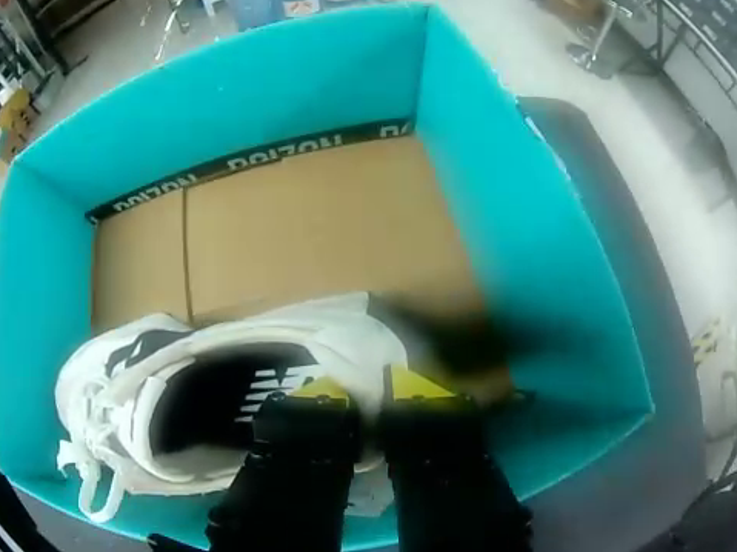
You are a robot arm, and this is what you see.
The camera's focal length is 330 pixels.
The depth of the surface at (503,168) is 0.173 metres.
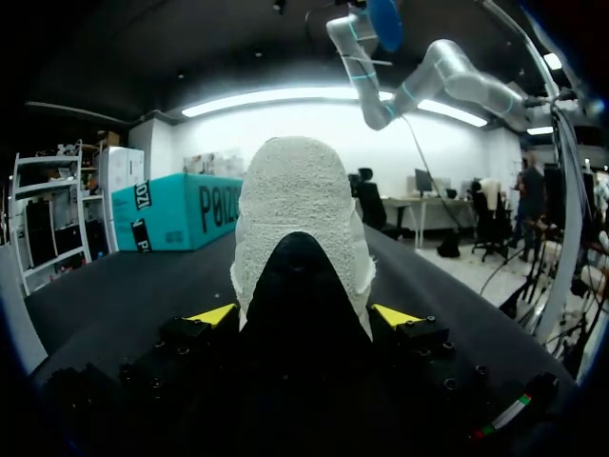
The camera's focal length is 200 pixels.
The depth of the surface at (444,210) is 3.187 metres.
